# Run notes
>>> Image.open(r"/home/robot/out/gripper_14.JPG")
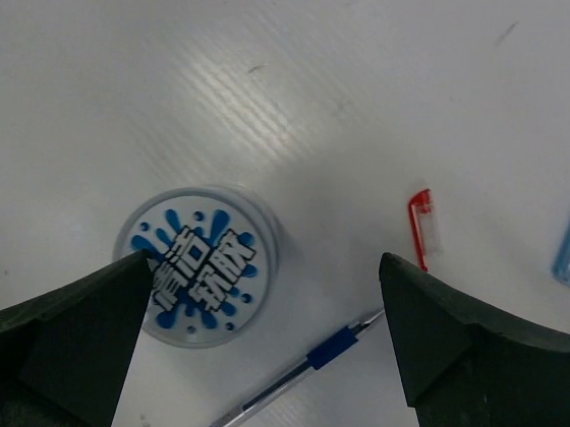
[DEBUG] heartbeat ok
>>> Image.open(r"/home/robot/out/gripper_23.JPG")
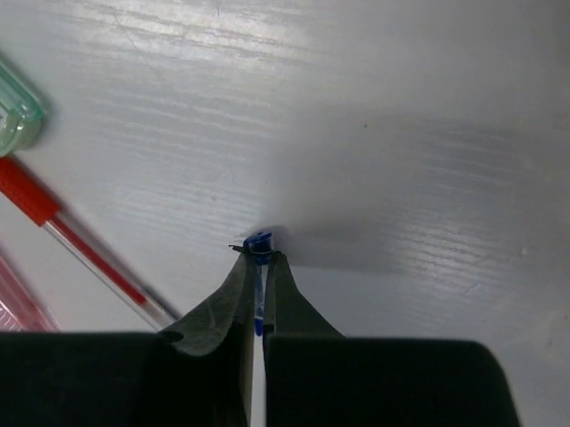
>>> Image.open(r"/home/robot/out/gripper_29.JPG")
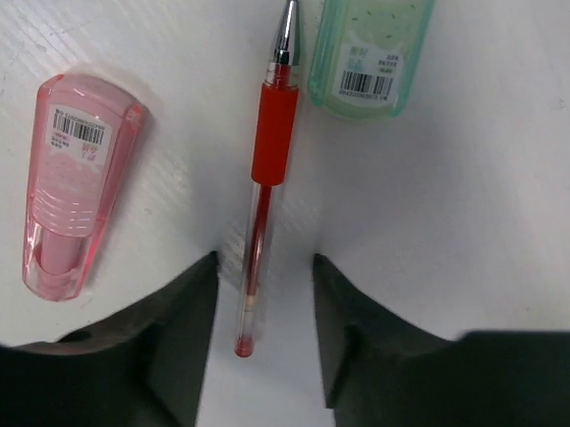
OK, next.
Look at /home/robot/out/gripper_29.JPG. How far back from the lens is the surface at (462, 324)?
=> 170 millimeters
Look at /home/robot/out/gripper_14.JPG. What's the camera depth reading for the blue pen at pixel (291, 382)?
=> 227 millimeters
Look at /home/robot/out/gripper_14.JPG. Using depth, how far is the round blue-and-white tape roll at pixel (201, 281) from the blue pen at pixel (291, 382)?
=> 108 millimeters
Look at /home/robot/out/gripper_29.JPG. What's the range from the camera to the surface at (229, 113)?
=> 117 millimeters
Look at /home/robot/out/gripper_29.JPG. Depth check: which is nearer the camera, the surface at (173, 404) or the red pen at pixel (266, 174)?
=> the surface at (173, 404)
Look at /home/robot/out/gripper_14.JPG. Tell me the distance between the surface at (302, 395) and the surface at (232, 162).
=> 139 millimeters
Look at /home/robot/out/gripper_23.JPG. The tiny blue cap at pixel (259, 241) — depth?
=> 147 millimeters
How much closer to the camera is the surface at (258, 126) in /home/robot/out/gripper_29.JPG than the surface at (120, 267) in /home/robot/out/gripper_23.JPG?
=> 51 millimeters
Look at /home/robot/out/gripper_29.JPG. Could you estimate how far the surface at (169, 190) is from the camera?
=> 131 millimeters
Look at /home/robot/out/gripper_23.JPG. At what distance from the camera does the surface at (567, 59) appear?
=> 111 millimeters
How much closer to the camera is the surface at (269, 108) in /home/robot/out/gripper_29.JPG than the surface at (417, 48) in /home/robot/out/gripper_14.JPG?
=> 99 millimeters
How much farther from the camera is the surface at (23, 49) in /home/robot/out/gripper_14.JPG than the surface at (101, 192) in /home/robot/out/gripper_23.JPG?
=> 58 millimeters
